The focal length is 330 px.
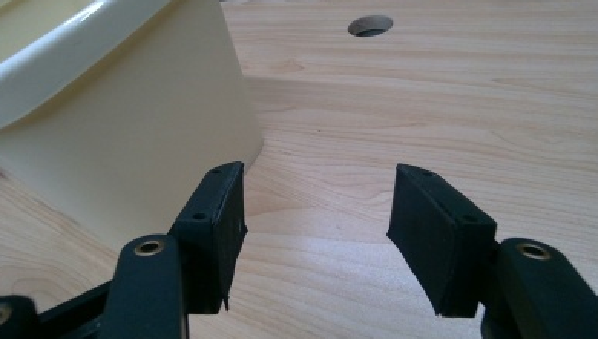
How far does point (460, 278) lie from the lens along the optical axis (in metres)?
0.074

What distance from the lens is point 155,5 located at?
153mm

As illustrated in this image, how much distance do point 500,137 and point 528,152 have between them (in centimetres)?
2.0

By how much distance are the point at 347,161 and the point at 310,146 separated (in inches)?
1.37

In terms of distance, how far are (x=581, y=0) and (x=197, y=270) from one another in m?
0.421

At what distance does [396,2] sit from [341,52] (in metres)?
0.117

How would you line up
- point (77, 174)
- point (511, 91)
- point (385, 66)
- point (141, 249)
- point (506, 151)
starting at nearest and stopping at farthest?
point (141, 249) < point (77, 174) < point (506, 151) < point (511, 91) < point (385, 66)

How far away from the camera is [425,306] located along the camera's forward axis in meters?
0.173

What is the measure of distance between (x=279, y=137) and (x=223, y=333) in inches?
6.15

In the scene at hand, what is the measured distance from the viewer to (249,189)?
9.90 inches

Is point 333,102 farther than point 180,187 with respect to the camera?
Yes

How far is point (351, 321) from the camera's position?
6.91 inches

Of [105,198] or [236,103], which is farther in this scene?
[236,103]

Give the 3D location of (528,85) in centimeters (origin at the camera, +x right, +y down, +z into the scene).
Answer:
(17.8, -6.6, 26.1)

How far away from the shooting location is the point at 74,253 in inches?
9.67

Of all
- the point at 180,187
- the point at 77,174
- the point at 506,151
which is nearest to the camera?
the point at 77,174

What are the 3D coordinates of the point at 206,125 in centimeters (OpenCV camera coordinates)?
(-5.9, -2.8, 21.1)

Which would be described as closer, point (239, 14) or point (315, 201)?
point (315, 201)

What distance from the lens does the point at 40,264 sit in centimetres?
24.6

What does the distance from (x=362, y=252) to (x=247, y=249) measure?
0.074 meters

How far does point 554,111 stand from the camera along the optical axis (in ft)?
0.782

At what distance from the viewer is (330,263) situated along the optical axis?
0.654 feet

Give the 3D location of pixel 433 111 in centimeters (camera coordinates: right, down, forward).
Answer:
(10.5, -4.6, 26.4)
